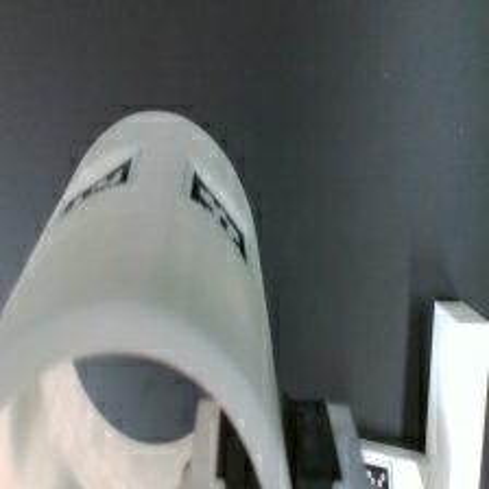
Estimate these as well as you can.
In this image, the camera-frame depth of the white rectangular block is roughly 22 cm.
